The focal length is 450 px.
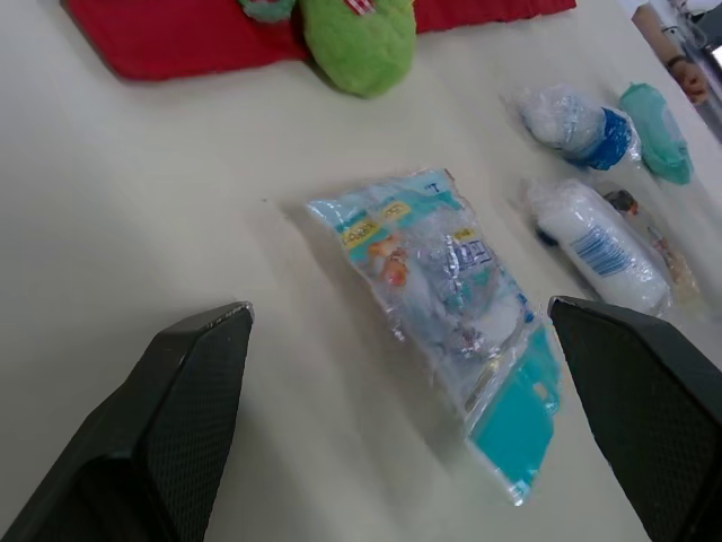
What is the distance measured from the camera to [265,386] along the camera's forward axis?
9.6 centimetres

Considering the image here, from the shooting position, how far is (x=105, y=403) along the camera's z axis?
62 millimetres

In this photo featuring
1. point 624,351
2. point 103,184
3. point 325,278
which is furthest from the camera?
point 325,278

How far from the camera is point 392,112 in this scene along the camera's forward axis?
0.171 metres

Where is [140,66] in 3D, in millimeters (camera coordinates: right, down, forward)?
(-56, -53, 110)

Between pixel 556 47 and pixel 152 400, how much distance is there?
0.395m

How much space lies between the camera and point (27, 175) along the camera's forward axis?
0.282 feet

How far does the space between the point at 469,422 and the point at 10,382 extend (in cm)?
9.6

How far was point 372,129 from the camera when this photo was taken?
0.159m

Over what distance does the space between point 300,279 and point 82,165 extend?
5.4 centimetres

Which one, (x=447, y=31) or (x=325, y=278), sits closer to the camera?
(x=325, y=278)

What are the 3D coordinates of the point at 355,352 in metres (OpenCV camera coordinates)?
(-0.002, 0.020, 0.115)

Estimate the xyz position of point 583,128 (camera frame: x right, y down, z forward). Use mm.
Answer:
(124, -82, 245)

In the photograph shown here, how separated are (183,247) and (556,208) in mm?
158

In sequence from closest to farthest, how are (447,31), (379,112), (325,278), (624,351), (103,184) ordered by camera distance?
(624,351) → (103,184) → (325,278) → (379,112) → (447,31)

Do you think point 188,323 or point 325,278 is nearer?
point 188,323

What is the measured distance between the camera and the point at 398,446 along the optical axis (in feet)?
0.365

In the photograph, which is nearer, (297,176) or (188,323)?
(188,323)

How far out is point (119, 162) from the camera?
0.320ft

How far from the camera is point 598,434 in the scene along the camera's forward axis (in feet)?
0.269

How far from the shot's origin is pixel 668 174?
357 mm

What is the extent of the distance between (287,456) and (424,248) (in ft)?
0.231

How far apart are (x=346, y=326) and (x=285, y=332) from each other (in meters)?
0.018
